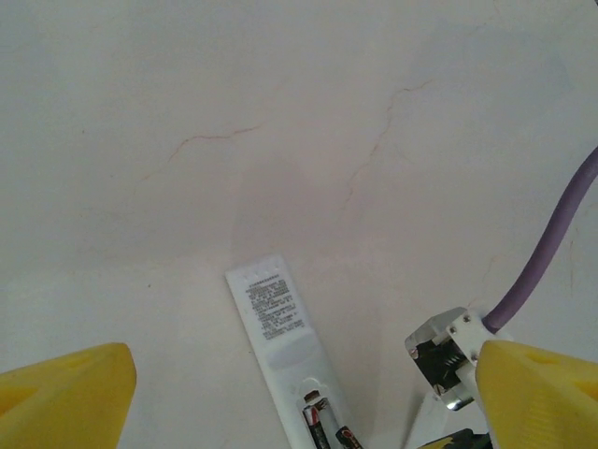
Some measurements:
[request] How far does the camera sit from the table at (280, 112)? Tell me briefly.
[reply] Around 36.0 cm.
[request] Tell me how far into the scene point (333, 161) sits, measured from the camera. Answer in a sentence.
[reply] The depth is 35.8 cm.
[request] Depth to point (149, 164), please. Answer in a sentence.
[reply] Its depth is about 30.5 cm.
[request] Which has the larger depth value, point (103, 319) or point (88, 362)? Answer in a sentence.
[reply] Point (103, 319) is farther.
